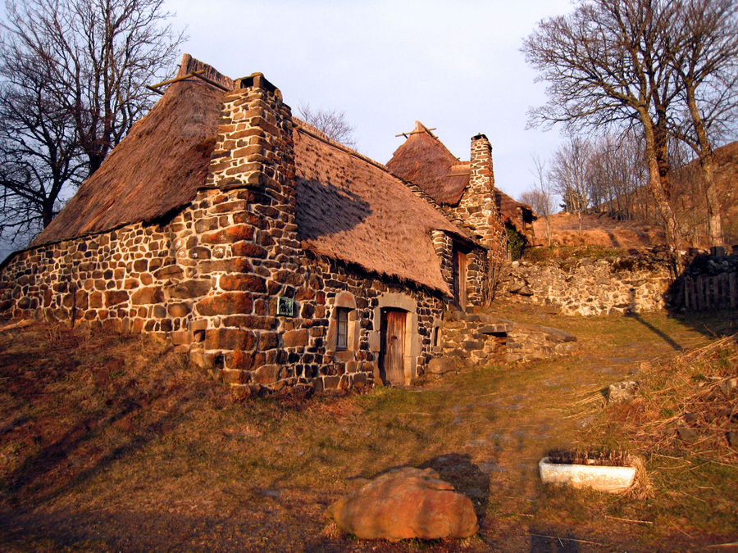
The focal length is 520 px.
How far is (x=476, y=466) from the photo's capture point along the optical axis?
6.27m

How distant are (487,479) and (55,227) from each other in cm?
1107

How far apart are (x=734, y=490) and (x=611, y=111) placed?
16.6 m

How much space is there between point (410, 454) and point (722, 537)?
3.67 metres

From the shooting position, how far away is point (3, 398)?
22.0ft

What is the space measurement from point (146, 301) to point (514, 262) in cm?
1374

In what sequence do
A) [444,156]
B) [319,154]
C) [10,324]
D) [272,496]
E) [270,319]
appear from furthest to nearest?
1. [444,156]
2. [319,154]
3. [10,324]
4. [270,319]
5. [272,496]

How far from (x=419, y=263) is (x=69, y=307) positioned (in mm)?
7986

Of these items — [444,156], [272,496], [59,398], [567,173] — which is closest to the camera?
[272,496]

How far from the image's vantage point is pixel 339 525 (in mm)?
4473

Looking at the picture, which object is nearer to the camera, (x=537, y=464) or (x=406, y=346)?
(x=537, y=464)

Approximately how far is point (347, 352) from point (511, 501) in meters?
5.48

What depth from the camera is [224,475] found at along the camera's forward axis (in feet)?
19.2

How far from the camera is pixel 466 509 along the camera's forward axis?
14.2 ft

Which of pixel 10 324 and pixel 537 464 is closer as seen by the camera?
pixel 537 464

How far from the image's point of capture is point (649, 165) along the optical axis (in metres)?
17.5

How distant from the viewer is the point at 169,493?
5.32 m

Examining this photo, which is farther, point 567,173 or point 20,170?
point 567,173

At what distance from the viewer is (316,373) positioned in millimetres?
9344

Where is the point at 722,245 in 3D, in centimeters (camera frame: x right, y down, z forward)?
(1110, -98, 1631)

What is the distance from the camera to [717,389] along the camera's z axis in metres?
6.23

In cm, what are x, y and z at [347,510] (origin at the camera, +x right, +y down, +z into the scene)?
(-19, 202, 447)

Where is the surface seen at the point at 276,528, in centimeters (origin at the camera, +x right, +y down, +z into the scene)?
(-82, 223, 459)
